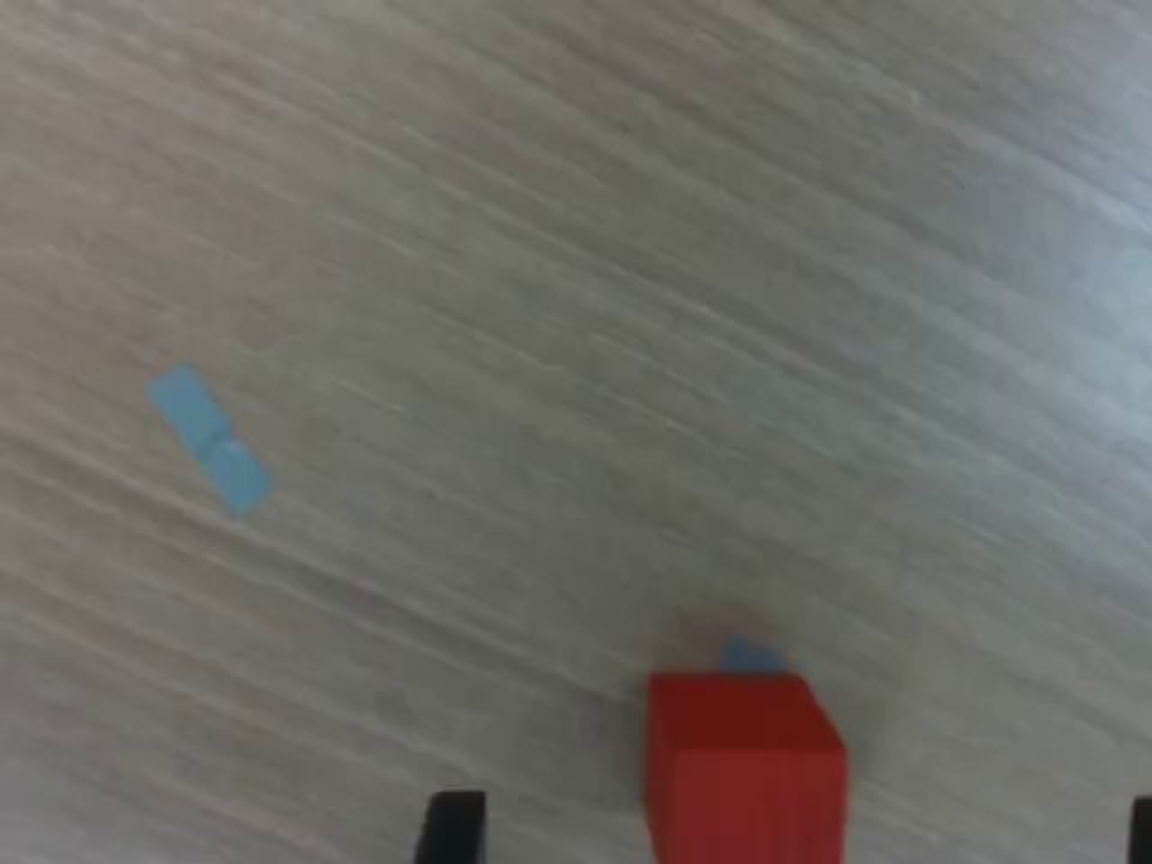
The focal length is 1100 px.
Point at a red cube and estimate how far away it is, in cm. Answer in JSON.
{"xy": [746, 755], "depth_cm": 15.6}
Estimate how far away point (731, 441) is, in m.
0.173
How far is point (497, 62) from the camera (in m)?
0.161
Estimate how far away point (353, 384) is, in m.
0.168
